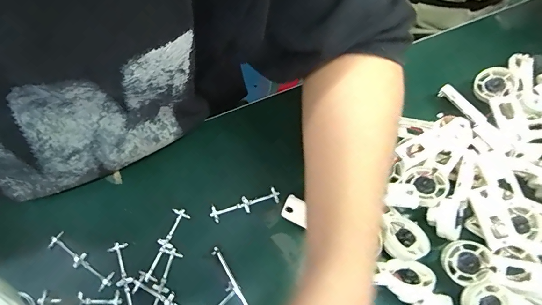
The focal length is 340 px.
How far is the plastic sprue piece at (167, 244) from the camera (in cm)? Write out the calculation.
Opposite edges: (182, 209), (147, 281)
Real size ≈ 7.6 cm
Apparent size = sqrt((182 - 147)^2 + (281 - 209)^2) = 80 px
Distance from the camera = focal length * real size / apparent size = 340 * 7.6 / 80 = 32.3 cm
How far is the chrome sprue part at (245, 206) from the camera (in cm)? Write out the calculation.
Opposite edges: (209, 215), (279, 193)
Real size ≈ 7.4 cm
Apparent size = sqrt((279 - 209)^2 + (215 - 193)^2) = 73 px
Distance from the camera = focal length * real size / apparent size = 340 * 7.4 / 73 = 34.5 cm
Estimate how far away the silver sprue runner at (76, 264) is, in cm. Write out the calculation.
Opposite edges: (53, 235), (111, 285)
Real size ≈ 7.1 cm
Apparent size = sqrt((111 - 53)^2 + (285 - 235)^2) = 77 px
Distance from the camera = focal length * real size / apparent size = 340 * 7.1 / 77 = 31.4 cm
